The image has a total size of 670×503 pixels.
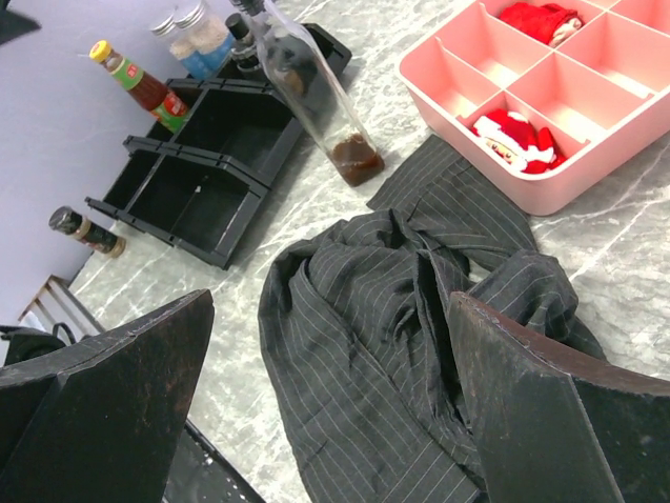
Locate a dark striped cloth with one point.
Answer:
(419,315)

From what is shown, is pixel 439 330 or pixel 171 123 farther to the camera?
pixel 171 123

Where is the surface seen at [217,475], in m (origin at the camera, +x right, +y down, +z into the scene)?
(-0.124, 0.235, 0.435)

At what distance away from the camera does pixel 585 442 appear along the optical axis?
0.203 ft

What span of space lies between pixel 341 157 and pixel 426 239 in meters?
0.142

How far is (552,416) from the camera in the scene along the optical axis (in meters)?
0.072

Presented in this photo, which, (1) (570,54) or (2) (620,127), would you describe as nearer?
(2) (620,127)

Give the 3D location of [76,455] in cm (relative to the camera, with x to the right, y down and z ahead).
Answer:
(-4.8, 3.8, 7.7)

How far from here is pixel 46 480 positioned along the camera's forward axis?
0.237 feet

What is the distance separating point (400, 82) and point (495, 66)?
0.419 feet

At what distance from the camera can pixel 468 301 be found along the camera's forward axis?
0.127 m

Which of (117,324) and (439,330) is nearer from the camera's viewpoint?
(439,330)

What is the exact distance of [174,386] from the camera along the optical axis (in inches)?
4.65

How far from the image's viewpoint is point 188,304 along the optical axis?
0.130 metres

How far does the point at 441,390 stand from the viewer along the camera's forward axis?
0.301 m

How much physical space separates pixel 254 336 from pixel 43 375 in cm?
42.8

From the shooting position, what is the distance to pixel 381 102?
1.853ft

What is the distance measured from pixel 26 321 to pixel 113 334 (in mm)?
798
